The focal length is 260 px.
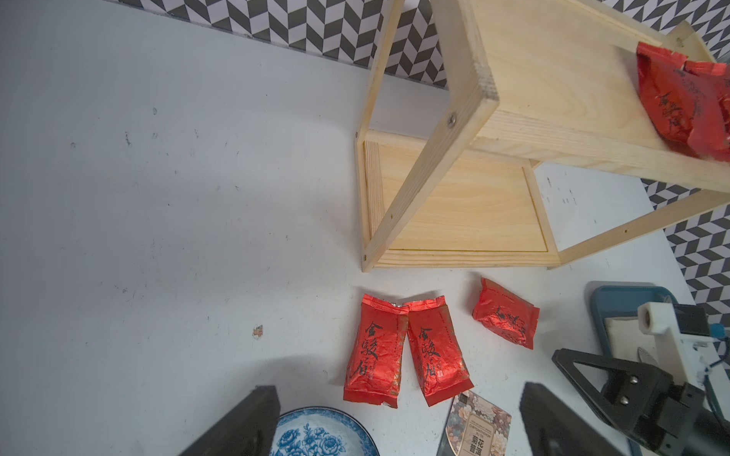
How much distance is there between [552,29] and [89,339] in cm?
43.9

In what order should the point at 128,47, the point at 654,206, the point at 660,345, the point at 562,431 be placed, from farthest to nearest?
1. the point at 654,206
2. the point at 128,47
3. the point at 660,345
4. the point at 562,431

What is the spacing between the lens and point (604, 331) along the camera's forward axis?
0.352 meters

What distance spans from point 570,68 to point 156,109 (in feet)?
1.351

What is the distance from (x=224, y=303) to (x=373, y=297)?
151 millimetres

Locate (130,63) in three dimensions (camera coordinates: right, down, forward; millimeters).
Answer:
(-275, -181, 337)

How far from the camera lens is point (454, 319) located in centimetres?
31.6

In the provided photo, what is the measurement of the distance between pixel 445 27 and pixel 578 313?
431mm

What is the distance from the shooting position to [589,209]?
46.5 cm

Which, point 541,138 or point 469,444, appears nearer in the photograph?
point 541,138

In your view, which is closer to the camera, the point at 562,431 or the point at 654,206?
the point at 562,431

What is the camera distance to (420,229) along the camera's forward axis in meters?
0.329

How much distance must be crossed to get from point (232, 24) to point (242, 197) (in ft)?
0.839

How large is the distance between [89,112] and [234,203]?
0.170 m

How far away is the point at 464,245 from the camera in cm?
33.6

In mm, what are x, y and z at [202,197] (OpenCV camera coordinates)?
(-174, -30, 297)

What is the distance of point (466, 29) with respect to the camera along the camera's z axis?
0.118 meters

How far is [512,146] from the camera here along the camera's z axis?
13.0 centimetres

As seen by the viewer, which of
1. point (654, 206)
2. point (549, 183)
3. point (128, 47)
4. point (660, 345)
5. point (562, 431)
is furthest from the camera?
point (654, 206)

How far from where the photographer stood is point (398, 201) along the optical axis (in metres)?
0.195

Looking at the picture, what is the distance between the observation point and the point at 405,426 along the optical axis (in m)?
0.259

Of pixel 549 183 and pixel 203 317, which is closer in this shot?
pixel 203 317

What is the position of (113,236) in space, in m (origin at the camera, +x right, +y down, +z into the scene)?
(-0.236, 0.008, 0.263)
